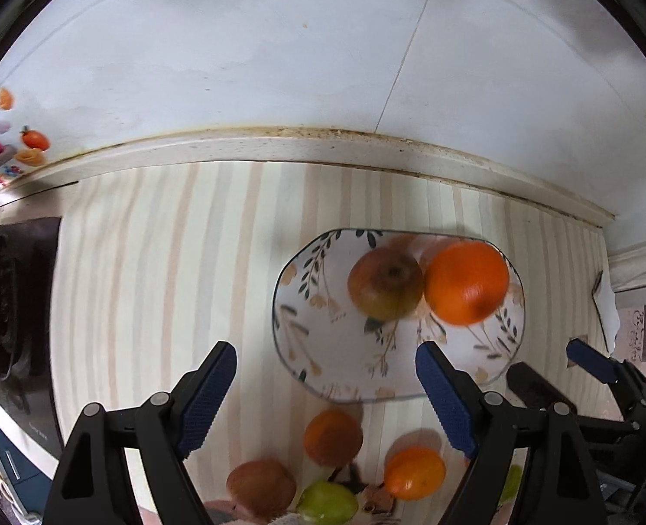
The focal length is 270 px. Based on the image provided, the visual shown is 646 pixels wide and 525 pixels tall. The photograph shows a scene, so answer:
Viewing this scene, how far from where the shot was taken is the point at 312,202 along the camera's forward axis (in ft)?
0.903

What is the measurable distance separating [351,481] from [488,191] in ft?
1.296

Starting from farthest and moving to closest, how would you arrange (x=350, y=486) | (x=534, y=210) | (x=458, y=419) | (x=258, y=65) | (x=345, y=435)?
1. (x=534, y=210)
2. (x=350, y=486)
3. (x=345, y=435)
4. (x=258, y=65)
5. (x=458, y=419)

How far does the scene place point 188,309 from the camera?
0.244 metres

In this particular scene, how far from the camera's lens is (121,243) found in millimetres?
250

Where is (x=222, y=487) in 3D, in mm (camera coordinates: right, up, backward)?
(-114, -251, -203)

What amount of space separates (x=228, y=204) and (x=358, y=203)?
0.461 ft

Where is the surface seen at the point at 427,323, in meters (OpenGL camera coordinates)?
(0.106, -0.061, -0.250)

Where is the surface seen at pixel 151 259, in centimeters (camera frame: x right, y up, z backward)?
(-18.9, 0.5, -25.0)

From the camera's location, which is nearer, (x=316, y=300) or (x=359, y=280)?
(x=359, y=280)

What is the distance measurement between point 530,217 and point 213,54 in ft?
1.398

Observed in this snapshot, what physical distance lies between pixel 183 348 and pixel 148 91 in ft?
0.837

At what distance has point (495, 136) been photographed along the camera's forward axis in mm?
214

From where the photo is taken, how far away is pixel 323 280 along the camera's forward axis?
0.250m

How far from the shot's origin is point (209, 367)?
0.088m

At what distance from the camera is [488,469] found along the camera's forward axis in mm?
39

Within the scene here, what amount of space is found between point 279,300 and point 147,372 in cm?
17.6

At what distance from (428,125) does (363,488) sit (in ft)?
1.284

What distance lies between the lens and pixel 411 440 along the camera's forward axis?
9.04 inches

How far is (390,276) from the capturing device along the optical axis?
0.654ft

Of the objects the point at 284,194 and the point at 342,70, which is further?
the point at 284,194

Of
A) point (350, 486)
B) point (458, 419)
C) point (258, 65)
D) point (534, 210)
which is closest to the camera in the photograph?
point (458, 419)

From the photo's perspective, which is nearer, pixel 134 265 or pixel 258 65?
pixel 258 65
